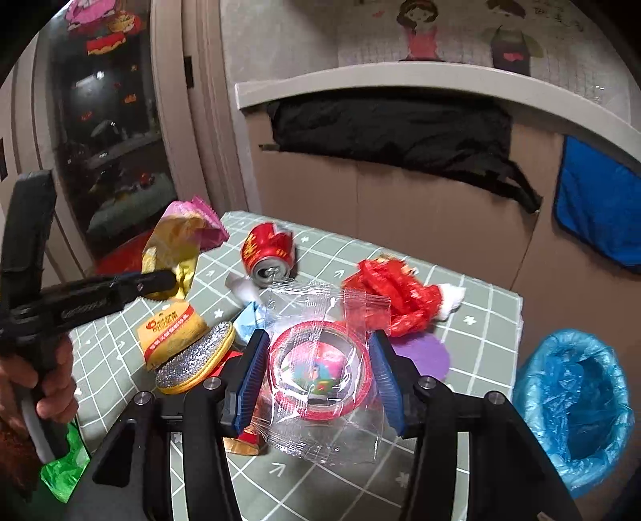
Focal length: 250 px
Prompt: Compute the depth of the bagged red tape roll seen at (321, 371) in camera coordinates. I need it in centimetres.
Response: 10.6cm.

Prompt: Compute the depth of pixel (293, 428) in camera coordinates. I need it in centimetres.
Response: 9.5cm.

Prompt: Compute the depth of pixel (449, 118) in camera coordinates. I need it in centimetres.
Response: 34.9cm.

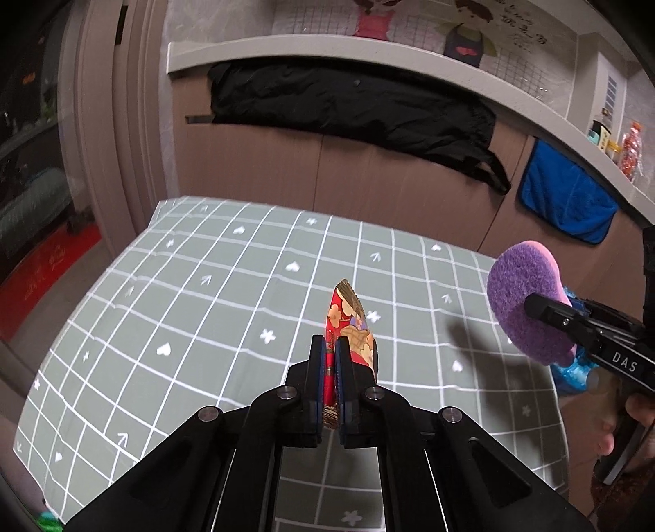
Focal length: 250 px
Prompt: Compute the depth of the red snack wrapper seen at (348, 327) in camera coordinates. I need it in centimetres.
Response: 14.1cm.

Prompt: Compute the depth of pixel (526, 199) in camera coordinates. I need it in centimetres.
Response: 41.9cm.

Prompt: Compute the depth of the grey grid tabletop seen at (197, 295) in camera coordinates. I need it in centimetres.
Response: 24.6cm.

